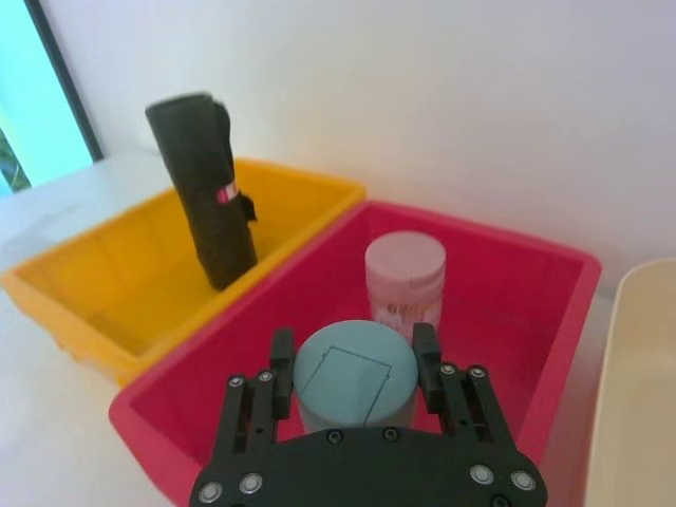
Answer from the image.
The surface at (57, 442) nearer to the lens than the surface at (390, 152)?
Yes
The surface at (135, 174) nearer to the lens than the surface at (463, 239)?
No
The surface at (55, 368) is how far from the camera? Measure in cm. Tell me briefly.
That's 31.0 cm.
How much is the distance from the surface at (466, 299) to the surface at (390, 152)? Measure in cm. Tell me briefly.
It comes to 15.5 cm.
